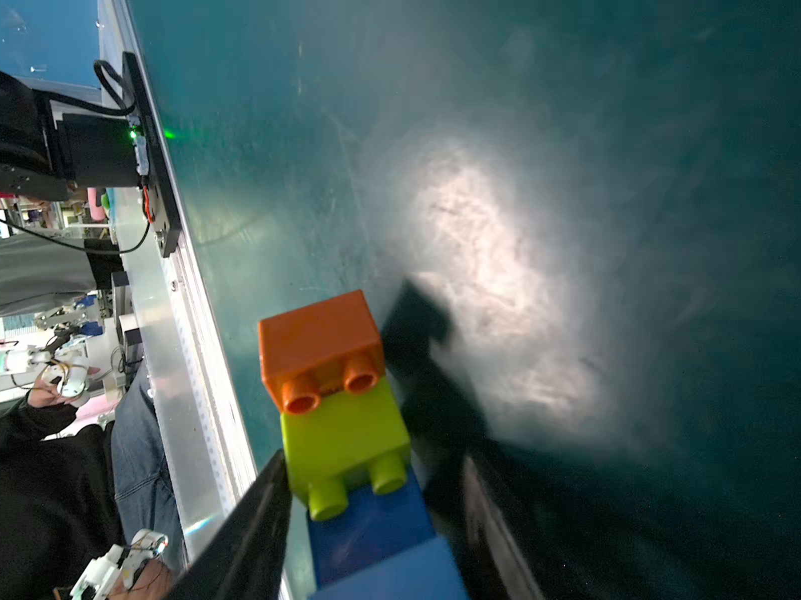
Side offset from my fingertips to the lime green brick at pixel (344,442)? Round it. Something like 1 centimeter left.
